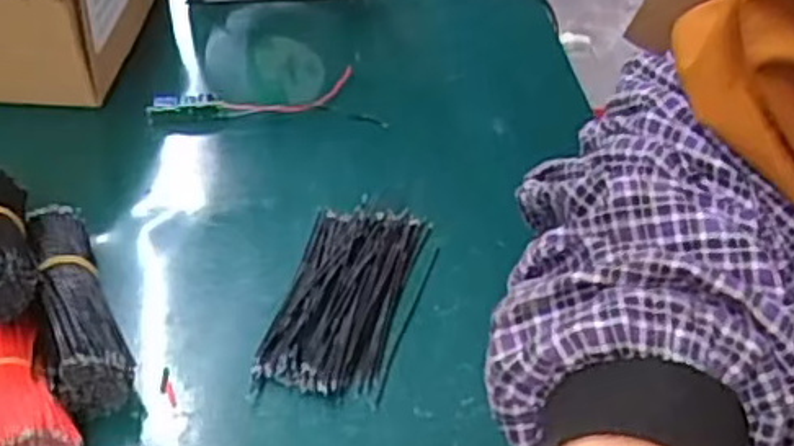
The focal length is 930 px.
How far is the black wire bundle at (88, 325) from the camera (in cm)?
39.5
